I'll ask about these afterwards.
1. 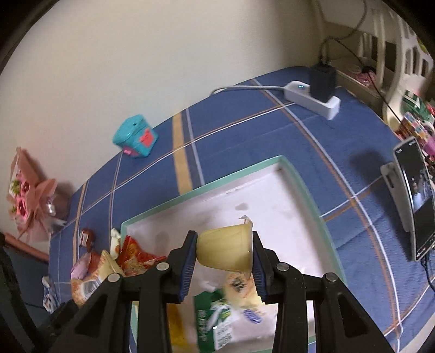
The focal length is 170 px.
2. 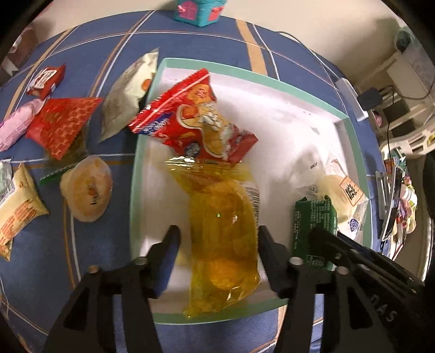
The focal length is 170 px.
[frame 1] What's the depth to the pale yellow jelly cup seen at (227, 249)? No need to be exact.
0.10 m.

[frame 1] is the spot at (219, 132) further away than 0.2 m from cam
Yes.

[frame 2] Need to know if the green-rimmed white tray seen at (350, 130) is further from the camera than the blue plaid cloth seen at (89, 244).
Yes.

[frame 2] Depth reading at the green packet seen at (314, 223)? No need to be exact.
Somewhere near 0.13 m.

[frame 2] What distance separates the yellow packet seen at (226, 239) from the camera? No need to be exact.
It's about 0.09 m away.

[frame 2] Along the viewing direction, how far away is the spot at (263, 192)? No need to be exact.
The depth is 0.16 m.

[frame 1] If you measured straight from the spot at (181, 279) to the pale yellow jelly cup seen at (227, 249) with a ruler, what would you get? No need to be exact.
Roughly 0.04 m in a straight line.

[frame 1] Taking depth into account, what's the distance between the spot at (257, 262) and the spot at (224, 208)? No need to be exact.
That's roughly 0.16 m.

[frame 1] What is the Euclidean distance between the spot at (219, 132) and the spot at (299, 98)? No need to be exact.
My estimate is 0.18 m.

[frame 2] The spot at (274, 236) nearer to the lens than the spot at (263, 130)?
Yes.

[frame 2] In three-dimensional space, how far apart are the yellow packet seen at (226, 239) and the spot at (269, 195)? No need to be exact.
Best guess: 0.09 m.

